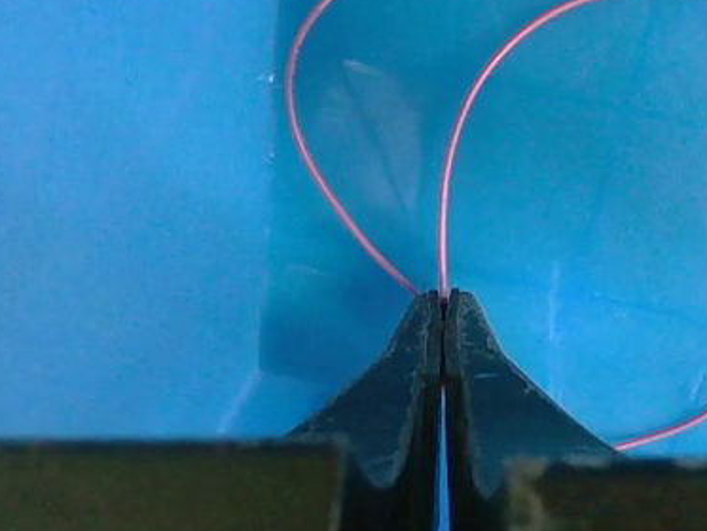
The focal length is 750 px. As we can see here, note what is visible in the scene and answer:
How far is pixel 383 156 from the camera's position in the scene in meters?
0.152

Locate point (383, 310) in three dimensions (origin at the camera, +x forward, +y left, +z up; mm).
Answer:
(171, -7, -10)

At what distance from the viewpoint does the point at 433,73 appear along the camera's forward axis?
14.0cm

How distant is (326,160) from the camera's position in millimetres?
155

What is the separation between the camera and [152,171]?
0.386ft

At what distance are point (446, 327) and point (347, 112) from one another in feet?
0.163

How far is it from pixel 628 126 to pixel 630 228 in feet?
0.072

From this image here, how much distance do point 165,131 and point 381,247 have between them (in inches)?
2.34

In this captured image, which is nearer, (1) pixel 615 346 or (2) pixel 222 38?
(2) pixel 222 38

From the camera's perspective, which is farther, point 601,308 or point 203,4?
point 601,308

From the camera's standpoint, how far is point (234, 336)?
0.169m

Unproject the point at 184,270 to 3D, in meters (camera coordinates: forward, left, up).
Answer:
(0.138, 0.030, -0.001)

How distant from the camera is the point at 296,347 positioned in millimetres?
183

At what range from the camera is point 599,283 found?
0.502 ft

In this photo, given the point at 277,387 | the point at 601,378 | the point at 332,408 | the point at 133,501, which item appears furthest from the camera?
the point at 277,387

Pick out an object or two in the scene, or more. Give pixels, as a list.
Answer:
- blue bin (65, 139)
- thin red cable (469, 103)

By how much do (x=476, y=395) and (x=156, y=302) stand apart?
6.3cm

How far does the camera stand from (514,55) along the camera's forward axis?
13.5 cm
